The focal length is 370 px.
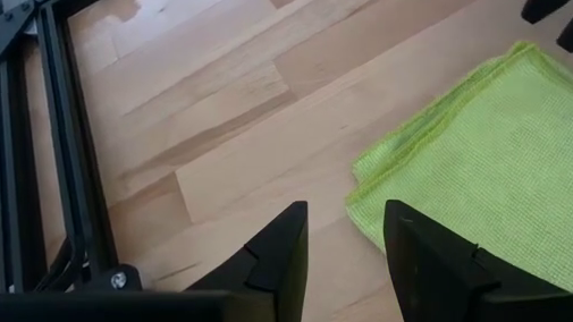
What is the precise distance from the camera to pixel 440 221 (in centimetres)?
21.0

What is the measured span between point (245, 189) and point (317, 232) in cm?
6.0

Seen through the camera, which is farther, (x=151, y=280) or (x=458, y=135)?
(x=151, y=280)

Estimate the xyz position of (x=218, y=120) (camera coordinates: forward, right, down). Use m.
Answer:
(0.288, -0.052, -0.031)

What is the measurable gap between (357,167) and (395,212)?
5.67 inches

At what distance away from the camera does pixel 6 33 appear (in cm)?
38.0

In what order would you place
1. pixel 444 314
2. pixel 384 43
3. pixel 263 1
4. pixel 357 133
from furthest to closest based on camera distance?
pixel 263 1 → pixel 384 43 → pixel 357 133 → pixel 444 314

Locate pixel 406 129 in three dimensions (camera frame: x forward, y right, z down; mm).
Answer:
(235, 78, -20)

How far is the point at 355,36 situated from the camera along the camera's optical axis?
0.924 ft

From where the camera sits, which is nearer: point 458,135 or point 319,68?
point 458,135

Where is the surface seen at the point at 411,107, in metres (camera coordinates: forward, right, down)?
(0.245, 0.085, -0.037)

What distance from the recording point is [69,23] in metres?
0.396

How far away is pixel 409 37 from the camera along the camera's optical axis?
0.875ft

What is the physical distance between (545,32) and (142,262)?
0.317 m

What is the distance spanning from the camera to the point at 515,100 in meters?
0.223

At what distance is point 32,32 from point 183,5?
0.515 feet

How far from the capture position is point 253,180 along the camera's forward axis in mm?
258

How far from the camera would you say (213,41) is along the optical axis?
32.5 centimetres

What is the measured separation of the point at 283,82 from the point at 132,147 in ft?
0.437

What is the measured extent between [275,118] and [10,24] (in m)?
0.312

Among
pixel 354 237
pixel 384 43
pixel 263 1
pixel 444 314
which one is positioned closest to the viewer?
pixel 444 314

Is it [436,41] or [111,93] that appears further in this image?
[111,93]

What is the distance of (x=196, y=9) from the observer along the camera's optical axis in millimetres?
347
